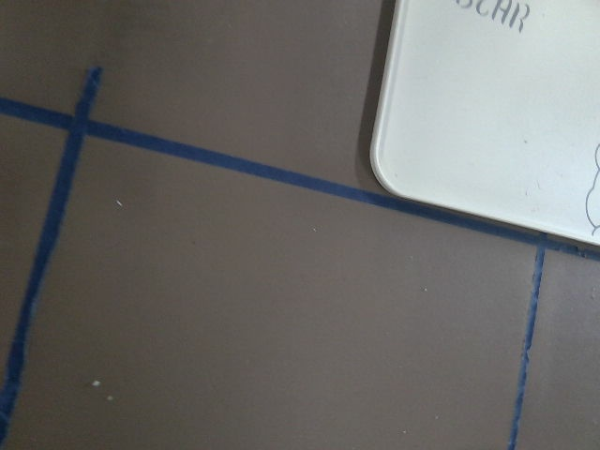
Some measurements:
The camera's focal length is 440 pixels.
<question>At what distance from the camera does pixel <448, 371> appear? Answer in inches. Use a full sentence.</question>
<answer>The z-distance from the camera to pixel <448, 371> is 11.7 inches.</answer>
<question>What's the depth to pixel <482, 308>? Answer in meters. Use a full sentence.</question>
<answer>The depth of pixel <482, 308> is 0.304 meters.</answer>
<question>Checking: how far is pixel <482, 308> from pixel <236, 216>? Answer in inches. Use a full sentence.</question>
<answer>The distance of pixel <482, 308> from pixel <236, 216> is about 7.2 inches.</answer>
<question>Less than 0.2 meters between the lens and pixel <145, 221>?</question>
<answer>No.</answer>
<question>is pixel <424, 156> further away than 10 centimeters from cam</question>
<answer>Yes.</answer>
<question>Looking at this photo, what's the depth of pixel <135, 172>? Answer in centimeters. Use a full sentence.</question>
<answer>Pixel <135, 172> appears at a camera distance of 24.1 centimeters.</answer>
